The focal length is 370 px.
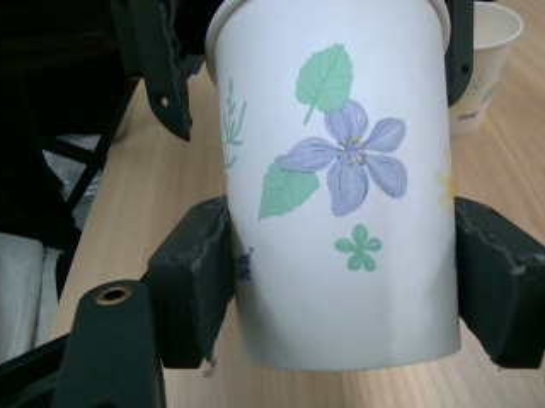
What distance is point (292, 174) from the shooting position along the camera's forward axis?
7.8 centimetres

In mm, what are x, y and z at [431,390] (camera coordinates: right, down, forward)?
(79, 92, 175)

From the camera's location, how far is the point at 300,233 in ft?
0.253

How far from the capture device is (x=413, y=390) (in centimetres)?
17.8

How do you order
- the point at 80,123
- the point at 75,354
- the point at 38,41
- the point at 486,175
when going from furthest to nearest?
the point at 80,123 > the point at 38,41 > the point at 486,175 > the point at 75,354

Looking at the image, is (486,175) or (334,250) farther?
(486,175)

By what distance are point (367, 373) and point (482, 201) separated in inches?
5.58

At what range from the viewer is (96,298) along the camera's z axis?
0.227 ft

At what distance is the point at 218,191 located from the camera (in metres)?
0.303

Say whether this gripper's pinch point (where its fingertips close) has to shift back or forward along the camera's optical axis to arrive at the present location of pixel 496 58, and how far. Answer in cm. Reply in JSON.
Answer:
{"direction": "forward", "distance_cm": 12.3}

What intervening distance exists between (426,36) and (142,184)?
287mm

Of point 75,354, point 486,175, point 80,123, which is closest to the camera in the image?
point 75,354

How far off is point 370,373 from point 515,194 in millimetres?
159

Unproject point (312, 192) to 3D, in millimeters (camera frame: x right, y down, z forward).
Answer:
(8, -2, 76)

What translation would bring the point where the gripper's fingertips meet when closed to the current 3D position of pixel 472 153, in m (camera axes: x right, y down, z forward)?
(0.135, -0.045, 0.162)

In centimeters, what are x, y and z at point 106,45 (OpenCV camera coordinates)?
(-13.7, -13.3, 32.0)

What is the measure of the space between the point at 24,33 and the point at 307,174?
0.325m

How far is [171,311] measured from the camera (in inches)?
2.77

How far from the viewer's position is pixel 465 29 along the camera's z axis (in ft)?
0.388

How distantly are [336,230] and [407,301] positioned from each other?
0.021 m

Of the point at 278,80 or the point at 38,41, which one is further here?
the point at 38,41

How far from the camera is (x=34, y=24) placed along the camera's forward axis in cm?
30.5

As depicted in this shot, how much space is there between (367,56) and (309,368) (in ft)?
0.215

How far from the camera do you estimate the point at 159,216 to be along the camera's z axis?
297 millimetres

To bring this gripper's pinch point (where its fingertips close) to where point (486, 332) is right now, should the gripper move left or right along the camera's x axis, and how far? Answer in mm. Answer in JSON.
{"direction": "right", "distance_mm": 25}

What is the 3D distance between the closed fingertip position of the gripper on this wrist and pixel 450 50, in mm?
71

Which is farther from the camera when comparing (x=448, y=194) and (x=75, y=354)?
(x=448, y=194)
